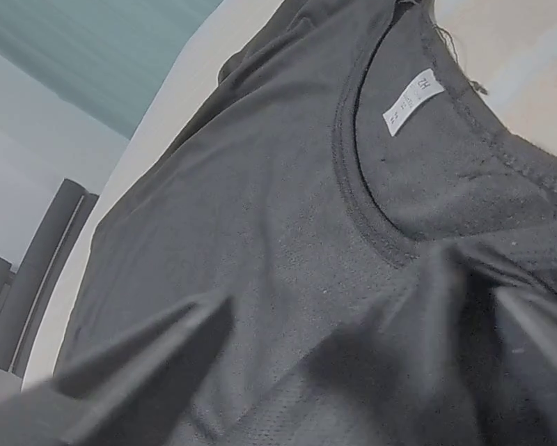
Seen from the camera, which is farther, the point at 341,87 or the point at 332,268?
the point at 341,87

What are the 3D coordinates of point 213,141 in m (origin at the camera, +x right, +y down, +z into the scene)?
(-0.064, -0.075, 0.343)

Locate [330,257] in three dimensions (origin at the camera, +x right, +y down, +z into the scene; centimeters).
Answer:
(2.1, 1.4, 15.0)

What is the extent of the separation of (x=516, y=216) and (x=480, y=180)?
0.017m

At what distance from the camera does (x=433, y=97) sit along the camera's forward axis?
132 mm

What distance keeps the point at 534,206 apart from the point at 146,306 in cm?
28.2

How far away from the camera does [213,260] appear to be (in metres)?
0.235

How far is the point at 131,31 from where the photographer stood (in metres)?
1.766

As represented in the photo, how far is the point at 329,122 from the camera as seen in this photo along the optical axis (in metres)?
0.192

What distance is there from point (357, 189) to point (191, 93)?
20.22 inches

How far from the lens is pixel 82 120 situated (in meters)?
2.347

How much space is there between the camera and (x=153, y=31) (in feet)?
5.752

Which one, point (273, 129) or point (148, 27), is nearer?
point (273, 129)

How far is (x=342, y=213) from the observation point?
153 millimetres

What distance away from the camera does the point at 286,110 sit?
24.5 centimetres

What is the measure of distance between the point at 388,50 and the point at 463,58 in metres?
0.054

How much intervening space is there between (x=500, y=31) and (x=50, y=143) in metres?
2.648

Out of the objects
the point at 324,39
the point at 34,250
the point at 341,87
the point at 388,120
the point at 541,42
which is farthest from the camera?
the point at 34,250

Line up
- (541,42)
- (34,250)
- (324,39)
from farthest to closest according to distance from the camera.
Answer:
(34,250) > (324,39) > (541,42)

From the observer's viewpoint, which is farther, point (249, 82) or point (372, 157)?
point (249, 82)

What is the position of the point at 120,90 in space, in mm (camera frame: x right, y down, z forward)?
(-1040, -781, 2168)

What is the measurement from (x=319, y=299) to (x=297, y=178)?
0.238 ft

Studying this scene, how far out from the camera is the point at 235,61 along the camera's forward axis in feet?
1.179
